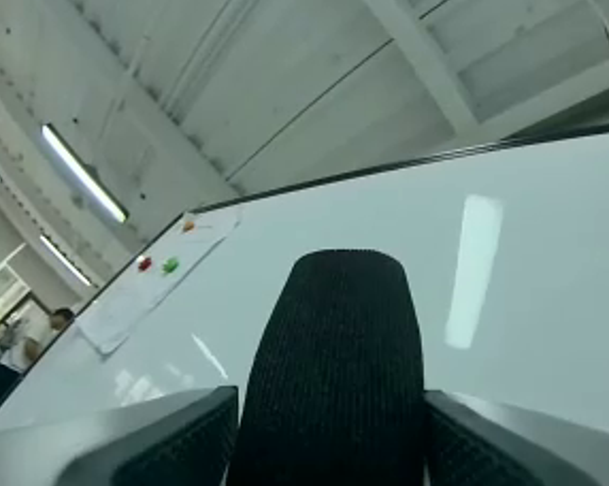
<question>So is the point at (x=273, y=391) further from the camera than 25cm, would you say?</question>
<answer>No.</answer>
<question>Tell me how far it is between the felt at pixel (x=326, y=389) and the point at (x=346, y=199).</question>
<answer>Around 32.8cm.</answer>
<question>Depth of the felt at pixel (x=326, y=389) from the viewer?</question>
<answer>That's 10.0cm.</answer>
